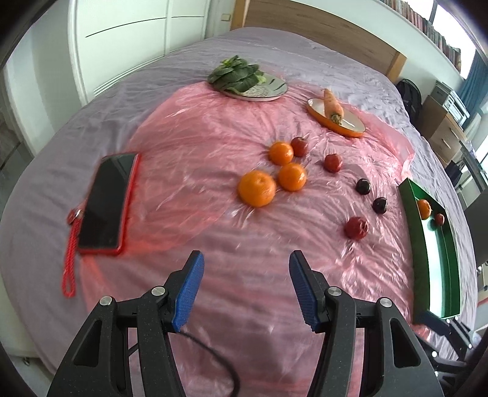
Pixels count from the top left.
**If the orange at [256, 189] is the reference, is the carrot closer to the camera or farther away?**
farther

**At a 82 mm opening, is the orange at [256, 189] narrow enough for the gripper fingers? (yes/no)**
yes

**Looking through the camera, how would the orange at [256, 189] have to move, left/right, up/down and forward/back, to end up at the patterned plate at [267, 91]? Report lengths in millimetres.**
45 mm to the right, 279 mm up, 205 mm forward

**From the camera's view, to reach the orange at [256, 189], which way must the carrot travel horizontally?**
left

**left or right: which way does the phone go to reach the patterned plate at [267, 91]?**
right

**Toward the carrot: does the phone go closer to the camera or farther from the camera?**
farther

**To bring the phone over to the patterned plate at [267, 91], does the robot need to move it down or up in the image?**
up

